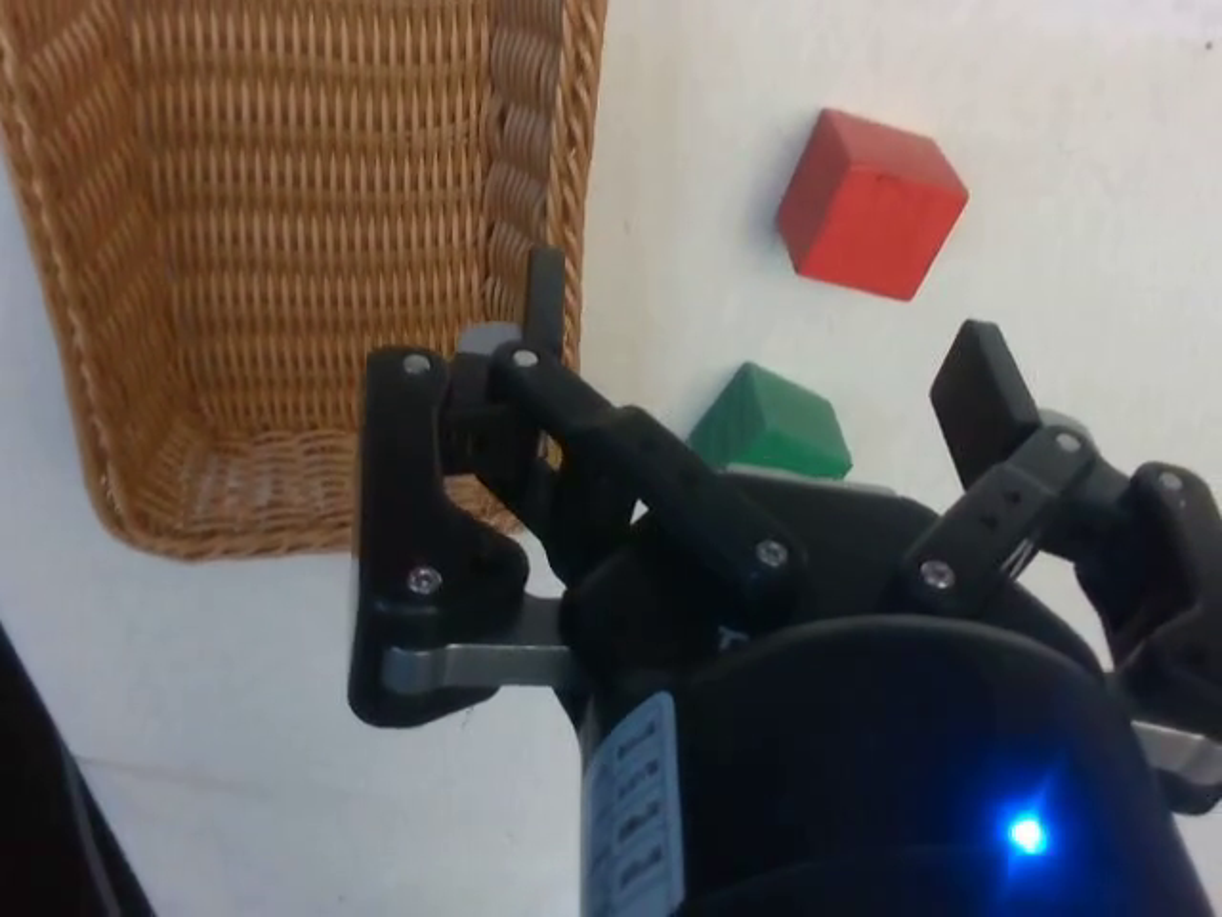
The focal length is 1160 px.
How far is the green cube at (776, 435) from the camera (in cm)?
54.5
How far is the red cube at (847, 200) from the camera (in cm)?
46.1
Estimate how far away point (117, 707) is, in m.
0.646
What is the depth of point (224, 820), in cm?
72.0
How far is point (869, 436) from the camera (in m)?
0.568
